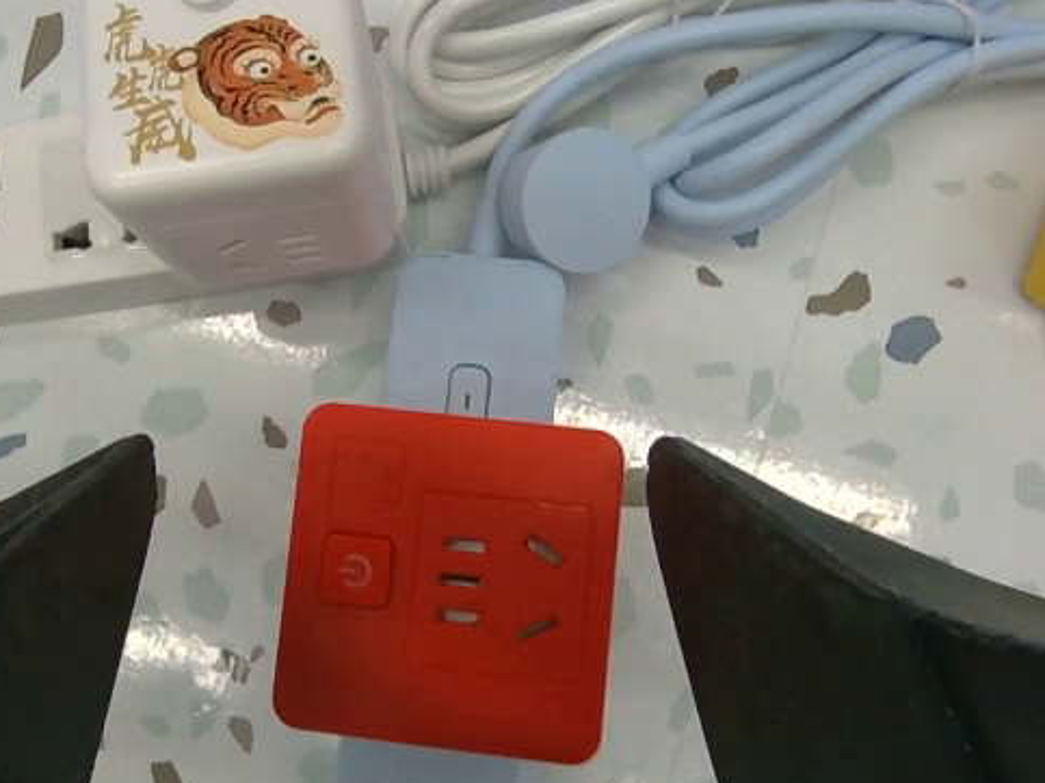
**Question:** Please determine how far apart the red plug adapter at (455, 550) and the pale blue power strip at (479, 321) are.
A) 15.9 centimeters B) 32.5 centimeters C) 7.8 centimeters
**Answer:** C) 7.8 centimeters

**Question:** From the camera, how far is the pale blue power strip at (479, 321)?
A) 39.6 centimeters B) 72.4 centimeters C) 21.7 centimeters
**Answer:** C) 21.7 centimeters

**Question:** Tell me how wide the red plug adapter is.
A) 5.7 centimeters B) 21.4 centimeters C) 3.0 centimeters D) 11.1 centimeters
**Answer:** A) 5.7 centimeters

